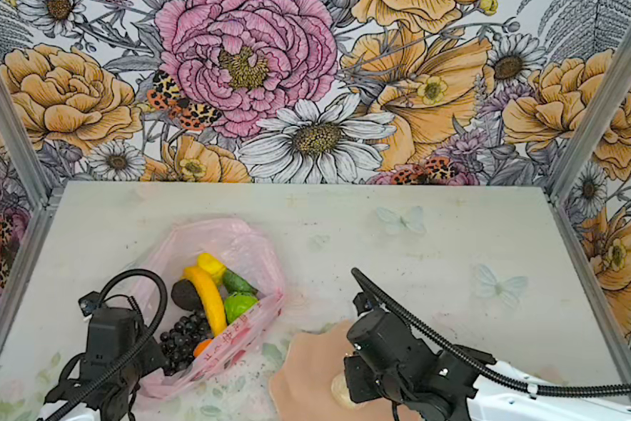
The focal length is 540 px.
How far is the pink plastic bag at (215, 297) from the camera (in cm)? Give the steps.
Opposite edges: (208, 376), (222, 218)
Actual size ~ 29.4 cm
Size in the image = sqrt((222 - 208)**2 + (376 - 218)**2) = 159 px
Distance from the camera = focal length * actual size / size in the image = 540 * 29.4 / 159 = 99.8 cm
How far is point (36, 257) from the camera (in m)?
1.138
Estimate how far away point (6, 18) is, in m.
0.966
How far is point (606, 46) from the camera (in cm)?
101.9
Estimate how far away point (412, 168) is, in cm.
124.0
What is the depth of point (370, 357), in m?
0.653
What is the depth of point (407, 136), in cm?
117.0
